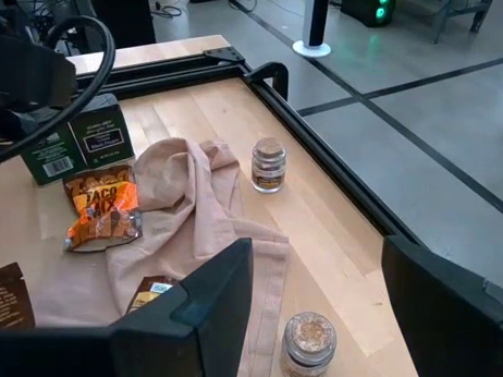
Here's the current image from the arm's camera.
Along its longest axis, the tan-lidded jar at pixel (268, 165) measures 0.07 metres.
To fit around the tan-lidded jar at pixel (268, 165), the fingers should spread 0.04 metres.
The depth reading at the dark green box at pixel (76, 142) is 0.42 metres.
